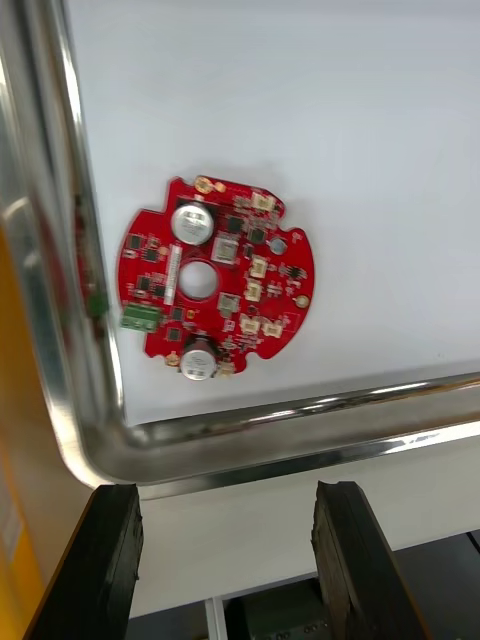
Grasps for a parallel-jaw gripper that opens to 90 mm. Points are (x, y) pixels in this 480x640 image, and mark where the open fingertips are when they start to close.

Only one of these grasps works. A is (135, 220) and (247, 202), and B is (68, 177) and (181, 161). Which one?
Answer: A

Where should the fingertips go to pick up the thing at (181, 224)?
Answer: [[149, 218], [237, 223]]

